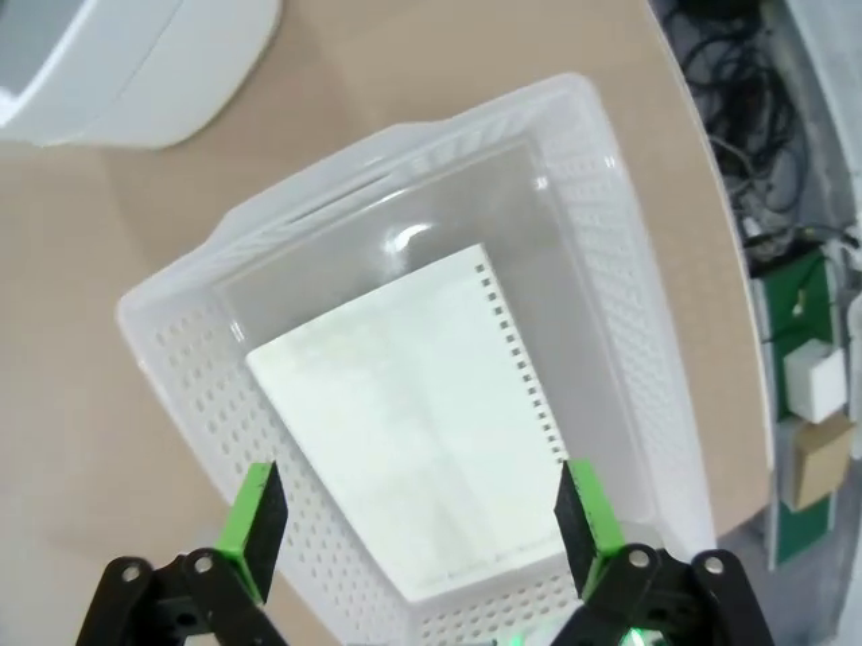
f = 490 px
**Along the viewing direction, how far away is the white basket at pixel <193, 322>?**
0.224 m.

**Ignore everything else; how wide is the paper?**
Approximately 0.141 m.

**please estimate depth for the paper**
Approximately 0.269 m.

